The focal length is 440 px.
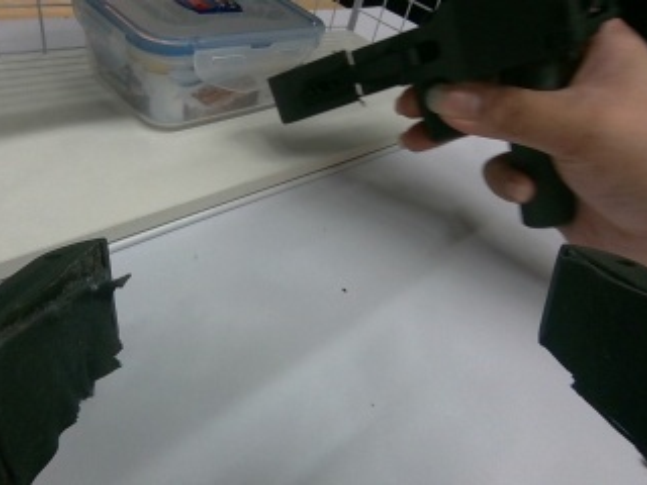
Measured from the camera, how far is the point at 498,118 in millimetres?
181

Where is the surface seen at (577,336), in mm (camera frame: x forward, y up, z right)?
(86, -18, 47)

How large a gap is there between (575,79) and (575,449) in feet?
0.49

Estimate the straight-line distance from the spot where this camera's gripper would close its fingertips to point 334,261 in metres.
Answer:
0.10

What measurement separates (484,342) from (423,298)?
0.109 feet

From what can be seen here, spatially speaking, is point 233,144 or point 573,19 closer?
point 573,19

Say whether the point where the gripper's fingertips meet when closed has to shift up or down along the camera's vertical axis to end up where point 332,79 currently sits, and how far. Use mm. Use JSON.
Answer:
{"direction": "up", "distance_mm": 83}

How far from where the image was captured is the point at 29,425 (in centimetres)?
5.9

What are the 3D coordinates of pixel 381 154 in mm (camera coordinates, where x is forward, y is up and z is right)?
(302, 60, 38)

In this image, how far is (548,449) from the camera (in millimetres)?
177

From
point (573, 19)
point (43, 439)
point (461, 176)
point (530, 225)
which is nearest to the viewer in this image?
point (43, 439)

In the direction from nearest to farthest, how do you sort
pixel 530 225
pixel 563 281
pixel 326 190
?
pixel 563 281, pixel 530 225, pixel 326 190

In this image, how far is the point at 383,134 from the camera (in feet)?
0.98

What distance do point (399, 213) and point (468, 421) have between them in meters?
0.12

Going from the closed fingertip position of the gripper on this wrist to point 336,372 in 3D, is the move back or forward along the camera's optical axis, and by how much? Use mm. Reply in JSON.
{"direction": "forward", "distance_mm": 60}

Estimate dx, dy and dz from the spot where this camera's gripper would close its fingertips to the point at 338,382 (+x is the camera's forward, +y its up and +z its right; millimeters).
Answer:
(57, -47, 6)

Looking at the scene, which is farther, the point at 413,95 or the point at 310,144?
the point at 310,144

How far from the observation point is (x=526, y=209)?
8.62 inches

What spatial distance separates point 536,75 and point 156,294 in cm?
18.1

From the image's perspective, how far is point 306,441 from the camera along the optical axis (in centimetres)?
15.1

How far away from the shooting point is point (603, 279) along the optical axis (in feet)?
0.27

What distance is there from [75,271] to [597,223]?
213 mm

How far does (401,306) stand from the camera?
8.24 inches

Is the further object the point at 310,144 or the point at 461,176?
the point at 461,176

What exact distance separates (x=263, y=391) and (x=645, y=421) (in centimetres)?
11.5

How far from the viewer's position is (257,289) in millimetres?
192

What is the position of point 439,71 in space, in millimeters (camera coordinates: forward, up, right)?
(180, 69, 46)
